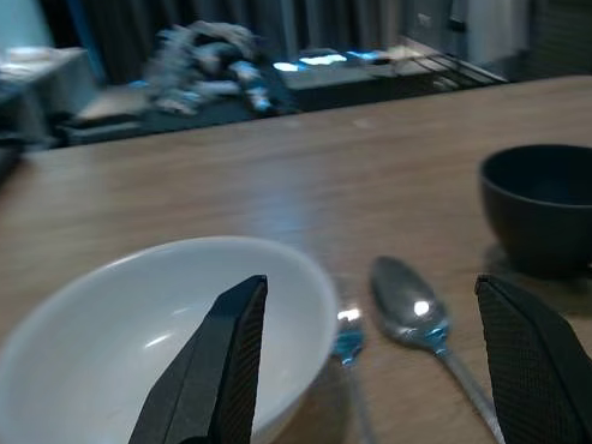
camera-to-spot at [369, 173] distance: 0.476 metres.
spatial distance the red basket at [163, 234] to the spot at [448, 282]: Not in view.
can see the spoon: Yes.
